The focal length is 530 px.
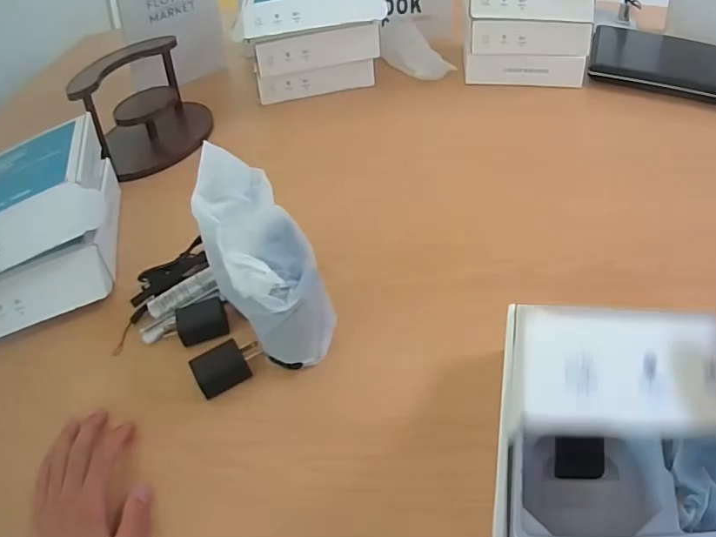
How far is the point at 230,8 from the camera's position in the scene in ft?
2.707

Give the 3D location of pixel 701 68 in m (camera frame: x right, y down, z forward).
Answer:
(0.669, -0.407, 0.850)

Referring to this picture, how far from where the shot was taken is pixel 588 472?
0.953 ft

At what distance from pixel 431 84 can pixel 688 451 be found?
0.625 m

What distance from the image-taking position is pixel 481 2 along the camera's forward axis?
2.105 feet

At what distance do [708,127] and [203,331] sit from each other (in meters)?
0.671

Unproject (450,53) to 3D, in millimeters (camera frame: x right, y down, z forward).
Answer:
(147, -371, 857)

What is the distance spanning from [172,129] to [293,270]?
49.1 cm

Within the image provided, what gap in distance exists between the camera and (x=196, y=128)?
0.722 metres

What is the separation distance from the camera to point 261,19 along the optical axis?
0.637m

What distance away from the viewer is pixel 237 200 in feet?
1.246

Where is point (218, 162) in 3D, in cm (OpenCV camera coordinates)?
(-10.8, -7.6, 38.6)

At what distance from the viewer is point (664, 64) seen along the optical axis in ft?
2.976

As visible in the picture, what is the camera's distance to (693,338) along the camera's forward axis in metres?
0.163

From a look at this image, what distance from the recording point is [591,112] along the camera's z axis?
648 mm
